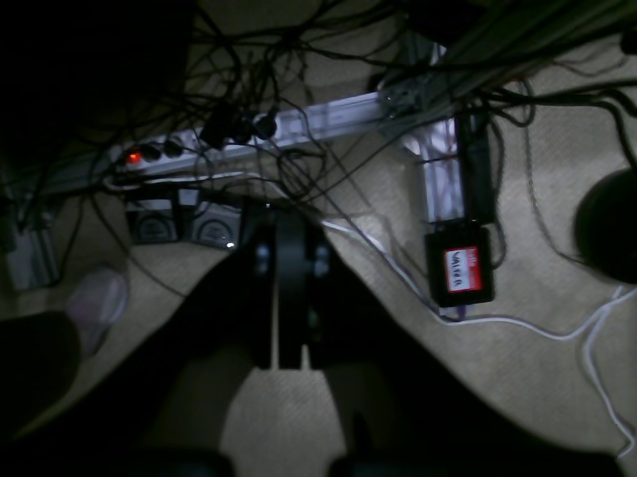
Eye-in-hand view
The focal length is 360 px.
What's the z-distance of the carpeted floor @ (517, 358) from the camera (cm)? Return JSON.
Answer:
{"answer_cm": 78.7}
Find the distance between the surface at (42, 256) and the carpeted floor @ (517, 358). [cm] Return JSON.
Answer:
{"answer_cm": 100.6}
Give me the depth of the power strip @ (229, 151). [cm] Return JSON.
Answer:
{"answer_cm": 62.3}
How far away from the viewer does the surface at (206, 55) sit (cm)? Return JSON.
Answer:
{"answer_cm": 67.3}
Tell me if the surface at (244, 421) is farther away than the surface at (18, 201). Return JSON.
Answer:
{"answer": true}
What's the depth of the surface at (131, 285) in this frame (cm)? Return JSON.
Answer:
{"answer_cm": 73.9}
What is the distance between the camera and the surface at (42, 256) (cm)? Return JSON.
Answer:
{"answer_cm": 68.5}
